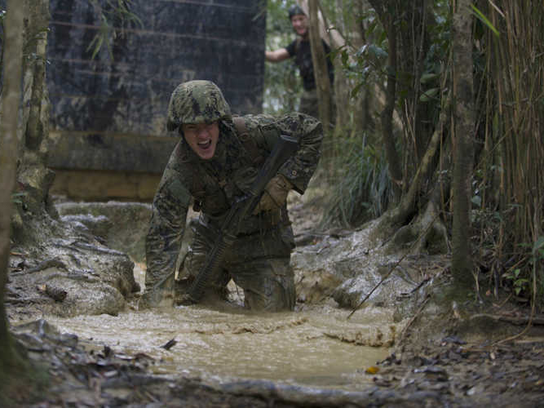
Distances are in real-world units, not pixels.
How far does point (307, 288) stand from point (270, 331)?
3489 millimetres

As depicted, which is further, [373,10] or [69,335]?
[373,10]

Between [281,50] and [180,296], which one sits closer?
[180,296]

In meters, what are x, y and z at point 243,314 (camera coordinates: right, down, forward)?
(-0.18, 0.69, 8.14)

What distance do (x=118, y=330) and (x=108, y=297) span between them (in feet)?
5.18

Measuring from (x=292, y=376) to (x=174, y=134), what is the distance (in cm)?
1223

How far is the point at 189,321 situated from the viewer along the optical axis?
274 inches

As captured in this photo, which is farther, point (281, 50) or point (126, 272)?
point (281, 50)

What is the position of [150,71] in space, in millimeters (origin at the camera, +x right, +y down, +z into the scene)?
(-1546, -1686, 16497)

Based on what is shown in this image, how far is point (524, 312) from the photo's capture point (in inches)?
233

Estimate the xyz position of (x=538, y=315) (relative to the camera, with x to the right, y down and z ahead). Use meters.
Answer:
(1.20, 0.50, 5.85)

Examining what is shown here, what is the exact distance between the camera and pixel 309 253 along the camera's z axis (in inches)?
444

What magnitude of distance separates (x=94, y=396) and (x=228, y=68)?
13335mm

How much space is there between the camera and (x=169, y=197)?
26.6 ft

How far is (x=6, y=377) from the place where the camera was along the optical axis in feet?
11.9

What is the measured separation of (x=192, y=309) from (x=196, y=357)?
108 inches

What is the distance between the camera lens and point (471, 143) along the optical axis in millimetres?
5869

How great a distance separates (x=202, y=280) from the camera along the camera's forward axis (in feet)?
28.0

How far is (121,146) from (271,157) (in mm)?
8817

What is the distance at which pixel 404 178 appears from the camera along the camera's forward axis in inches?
392

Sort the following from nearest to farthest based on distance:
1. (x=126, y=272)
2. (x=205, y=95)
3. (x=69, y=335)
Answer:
(x=69, y=335)
(x=205, y=95)
(x=126, y=272)

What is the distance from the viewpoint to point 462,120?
584 cm

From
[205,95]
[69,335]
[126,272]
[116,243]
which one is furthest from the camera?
[116,243]
